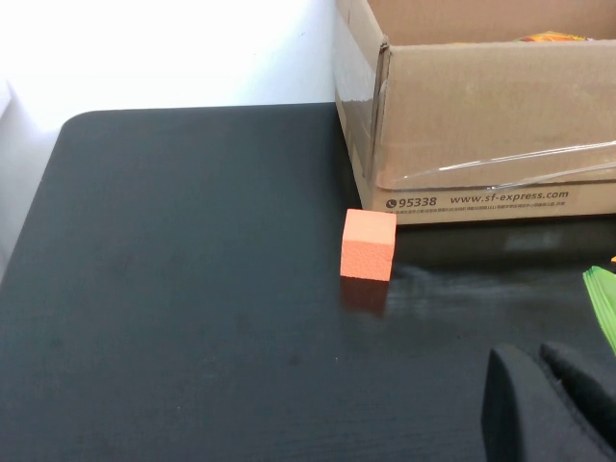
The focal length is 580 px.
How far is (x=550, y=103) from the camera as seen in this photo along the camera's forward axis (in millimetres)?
409

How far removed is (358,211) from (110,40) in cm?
32.2

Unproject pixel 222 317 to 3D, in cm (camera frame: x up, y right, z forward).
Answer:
(-5.4, -5.7, 40.3)

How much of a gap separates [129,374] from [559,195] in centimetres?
35.2

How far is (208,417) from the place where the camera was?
344 millimetres

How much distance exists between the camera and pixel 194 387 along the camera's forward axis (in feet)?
1.179

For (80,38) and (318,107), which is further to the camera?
(318,107)

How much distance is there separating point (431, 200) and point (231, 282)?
0.170 m

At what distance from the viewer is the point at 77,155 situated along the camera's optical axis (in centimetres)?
55.5

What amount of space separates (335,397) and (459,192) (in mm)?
197

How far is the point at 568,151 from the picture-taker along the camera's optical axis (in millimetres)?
439

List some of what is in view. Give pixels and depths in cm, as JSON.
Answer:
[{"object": "orange cube", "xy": [369, 243], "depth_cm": 41.4}]

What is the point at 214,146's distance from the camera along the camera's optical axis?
0.571 m

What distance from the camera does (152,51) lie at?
0.589 meters

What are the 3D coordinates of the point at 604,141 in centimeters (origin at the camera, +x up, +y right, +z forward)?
(7.3, 22.3, 43.5)

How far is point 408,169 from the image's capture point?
1.434 feet

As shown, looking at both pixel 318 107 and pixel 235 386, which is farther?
pixel 318 107

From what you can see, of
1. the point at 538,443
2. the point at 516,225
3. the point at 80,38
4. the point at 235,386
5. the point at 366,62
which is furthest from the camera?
the point at 80,38
